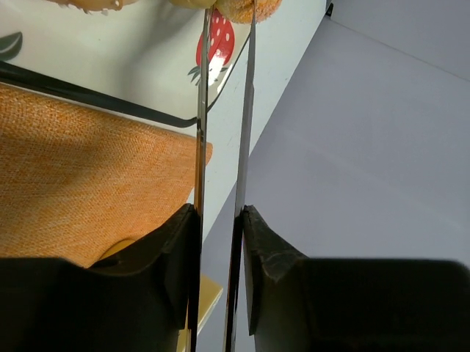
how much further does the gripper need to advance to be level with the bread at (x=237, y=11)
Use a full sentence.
The forward offset of the bread at (x=237, y=11) from the gripper's fingertips along the tool axis is 11.5cm.

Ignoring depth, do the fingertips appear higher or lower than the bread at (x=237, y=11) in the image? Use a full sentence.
In the image, the fingertips appear lower than the bread at (x=237, y=11).

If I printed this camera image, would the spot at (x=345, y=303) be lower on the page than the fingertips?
Yes.

